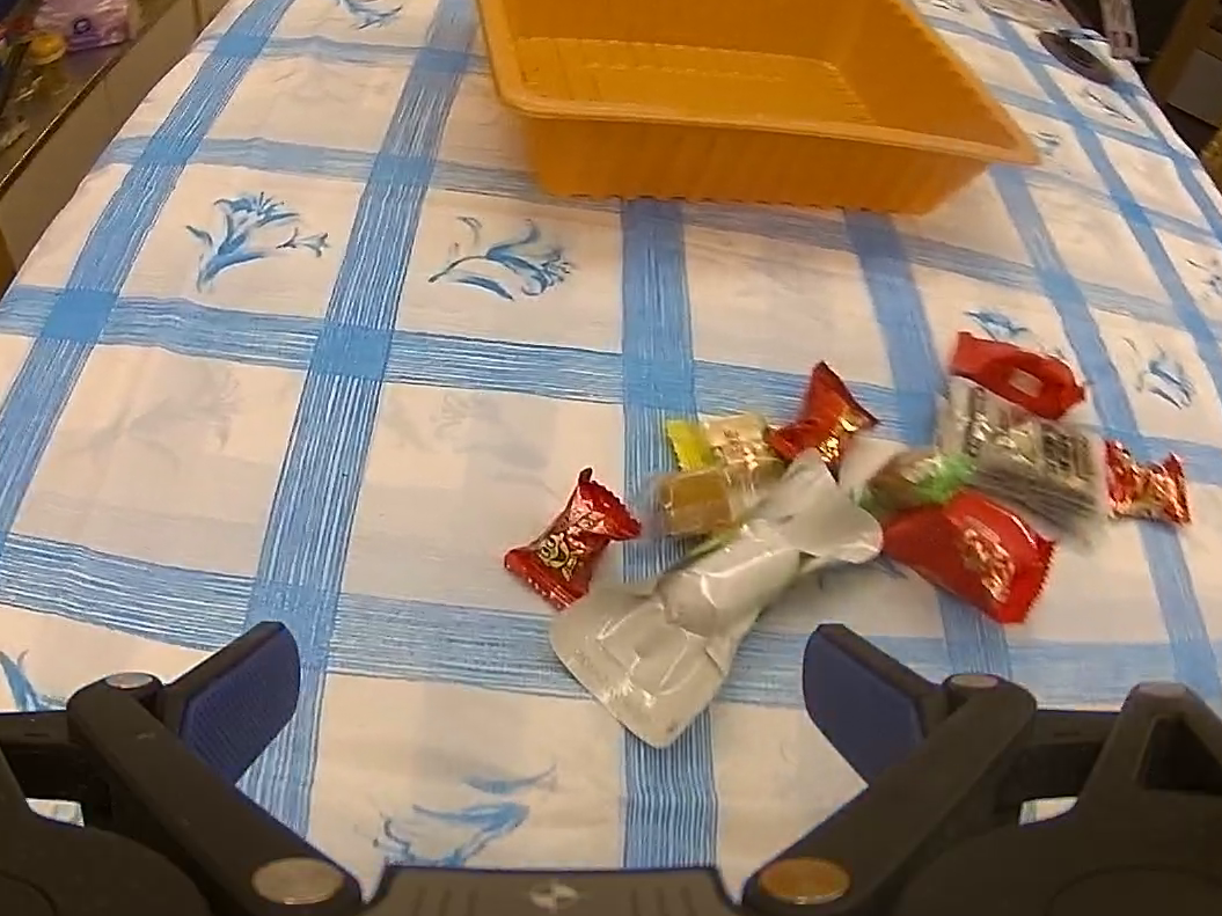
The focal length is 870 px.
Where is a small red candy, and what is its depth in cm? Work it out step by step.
Position in the image: (558, 566)
Edge pixels: (532, 588), (617, 497)
Size in pixels = sqrt((617 - 532)**2 + (588 - 497)**2) = 125 px
Actual size ~ 4.0 cm
Distance from the camera = focal length * actual size / size in pixels = 870 * 4.0 / 125 = 27.8 cm
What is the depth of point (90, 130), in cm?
97.3
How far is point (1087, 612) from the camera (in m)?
0.294
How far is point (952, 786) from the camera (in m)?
0.070
